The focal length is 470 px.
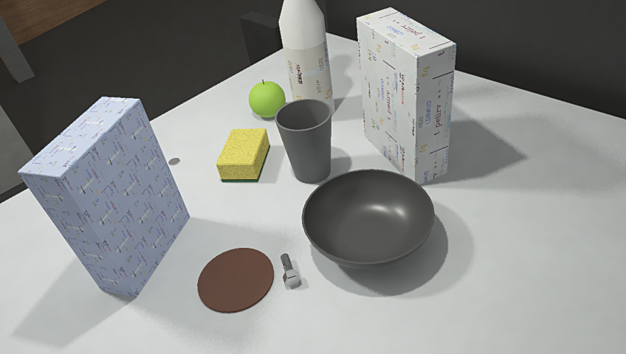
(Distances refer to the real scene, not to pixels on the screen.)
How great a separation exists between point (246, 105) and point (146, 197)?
0.387m

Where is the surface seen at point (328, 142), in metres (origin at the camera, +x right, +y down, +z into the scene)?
(0.024, -0.052, 0.711)

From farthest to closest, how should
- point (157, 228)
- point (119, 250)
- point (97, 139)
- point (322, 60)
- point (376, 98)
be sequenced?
point (322, 60) → point (376, 98) → point (157, 228) → point (119, 250) → point (97, 139)

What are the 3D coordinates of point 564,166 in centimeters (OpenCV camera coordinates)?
(37.8, -1.6, 70.5)

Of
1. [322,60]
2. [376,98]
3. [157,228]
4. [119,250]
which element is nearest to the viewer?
[119,250]

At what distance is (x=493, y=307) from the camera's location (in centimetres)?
54.3

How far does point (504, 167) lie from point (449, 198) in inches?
4.39

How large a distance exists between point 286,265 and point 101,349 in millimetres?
245

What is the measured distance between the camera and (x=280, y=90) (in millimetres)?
884

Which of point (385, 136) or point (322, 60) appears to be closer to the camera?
point (385, 136)

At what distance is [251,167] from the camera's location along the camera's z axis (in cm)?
74.6

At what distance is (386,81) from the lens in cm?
67.0

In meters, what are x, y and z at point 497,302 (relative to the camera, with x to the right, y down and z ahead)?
(0.215, 0.147, 0.548)

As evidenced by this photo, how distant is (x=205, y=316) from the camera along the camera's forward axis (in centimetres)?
58.5

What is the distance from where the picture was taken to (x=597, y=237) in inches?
23.57

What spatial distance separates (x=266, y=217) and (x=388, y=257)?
19.9 centimetres

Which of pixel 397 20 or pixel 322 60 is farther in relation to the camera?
pixel 322 60

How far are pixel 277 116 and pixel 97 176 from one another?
272mm

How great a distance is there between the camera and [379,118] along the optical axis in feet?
2.429

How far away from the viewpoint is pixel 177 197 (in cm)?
68.8

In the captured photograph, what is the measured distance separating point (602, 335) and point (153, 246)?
0.554m

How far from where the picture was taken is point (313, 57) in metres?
0.791

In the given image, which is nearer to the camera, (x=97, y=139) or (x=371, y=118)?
(x=97, y=139)
